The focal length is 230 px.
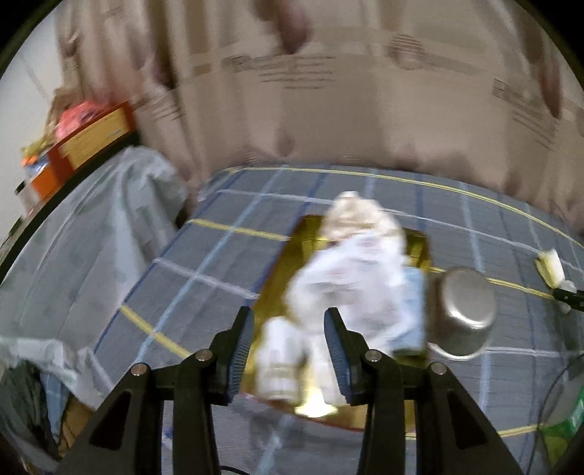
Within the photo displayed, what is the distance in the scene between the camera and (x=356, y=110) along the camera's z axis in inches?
14.35

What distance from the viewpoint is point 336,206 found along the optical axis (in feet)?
0.799

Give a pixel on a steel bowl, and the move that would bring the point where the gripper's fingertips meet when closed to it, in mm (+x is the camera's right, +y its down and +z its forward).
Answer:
(459, 311), offset (182, 28, 49)

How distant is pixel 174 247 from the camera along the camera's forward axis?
375 millimetres

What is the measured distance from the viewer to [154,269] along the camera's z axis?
34.5cm

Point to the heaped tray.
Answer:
(419,245)

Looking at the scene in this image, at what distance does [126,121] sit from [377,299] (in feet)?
2.878

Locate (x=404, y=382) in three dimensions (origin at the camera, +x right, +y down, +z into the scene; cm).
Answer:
(4.3, 4.8, 6.4)

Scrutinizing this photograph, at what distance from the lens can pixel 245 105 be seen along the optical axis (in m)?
0.455

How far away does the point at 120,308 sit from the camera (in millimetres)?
292

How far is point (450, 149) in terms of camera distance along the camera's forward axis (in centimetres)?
33.3

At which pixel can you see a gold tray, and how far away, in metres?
(285,270), 0.277 metres

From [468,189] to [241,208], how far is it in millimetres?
485

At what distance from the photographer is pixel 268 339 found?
189 millimetres

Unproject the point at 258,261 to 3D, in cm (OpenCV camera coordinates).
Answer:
(-4.4, 1.4, 32.7)

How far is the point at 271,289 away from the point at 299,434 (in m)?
0.161

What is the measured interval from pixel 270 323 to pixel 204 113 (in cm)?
48.6

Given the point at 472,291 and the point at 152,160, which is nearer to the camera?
the point at 472,291

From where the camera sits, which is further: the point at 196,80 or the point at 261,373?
the point at 196,80

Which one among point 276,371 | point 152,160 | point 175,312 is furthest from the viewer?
point 152,160
